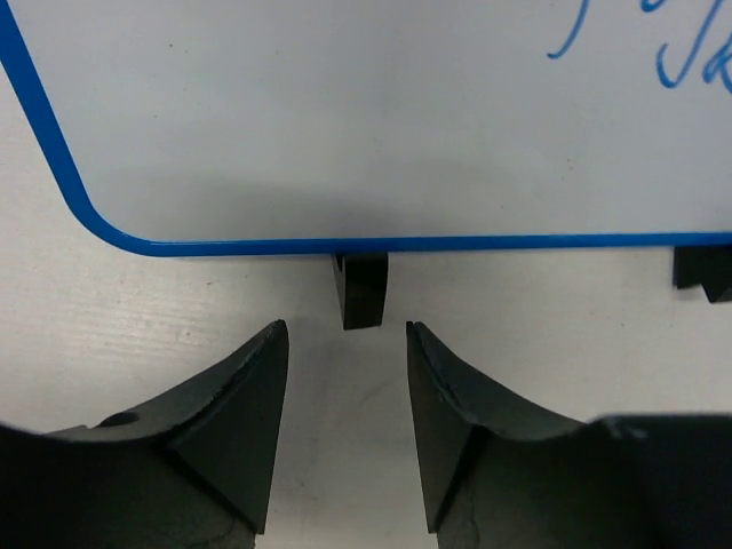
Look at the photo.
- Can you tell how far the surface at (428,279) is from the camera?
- Close to 0.176 m.
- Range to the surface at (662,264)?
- Looks like 0.192 m.
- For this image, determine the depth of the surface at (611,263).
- The depth is 0.188 m.
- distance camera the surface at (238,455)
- The camera is 0.092 m from the surface at (238,455).
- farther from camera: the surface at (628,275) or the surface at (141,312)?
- Probably the surface at (628,275).
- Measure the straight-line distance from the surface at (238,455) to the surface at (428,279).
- Best guess: 0.105 m.
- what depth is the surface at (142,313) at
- About 0.161 m.
